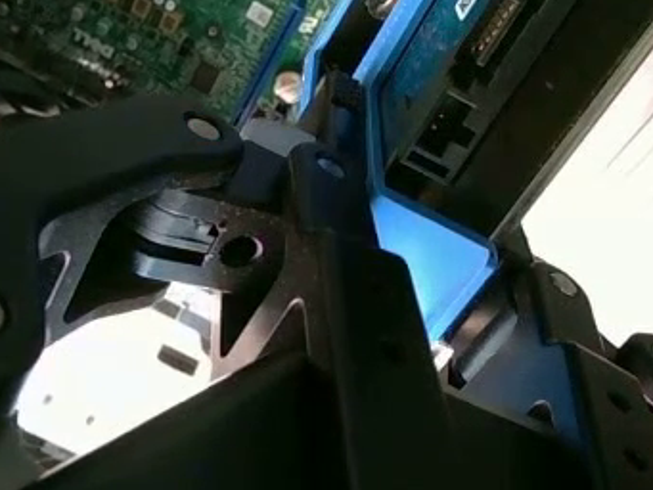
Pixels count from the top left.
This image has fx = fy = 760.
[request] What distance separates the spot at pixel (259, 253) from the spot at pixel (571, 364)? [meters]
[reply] 0.047 meters
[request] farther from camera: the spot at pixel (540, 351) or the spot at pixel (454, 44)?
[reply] the spot at pixel (454, 44)
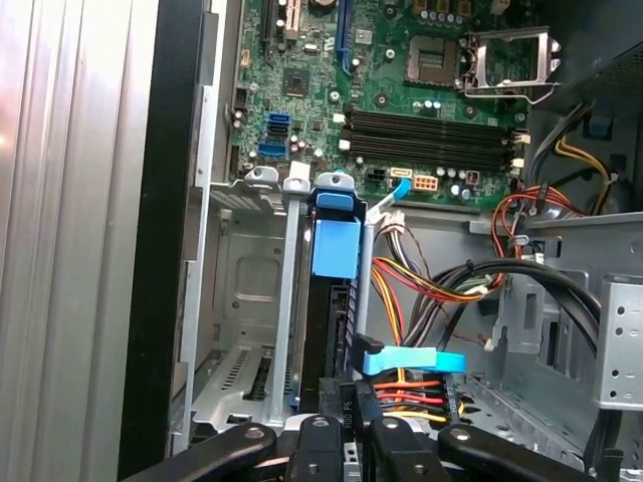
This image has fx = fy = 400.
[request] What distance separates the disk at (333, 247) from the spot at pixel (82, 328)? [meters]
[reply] 0.266 meters
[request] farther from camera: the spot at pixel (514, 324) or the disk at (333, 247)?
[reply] the spot at pixel (514, 324)
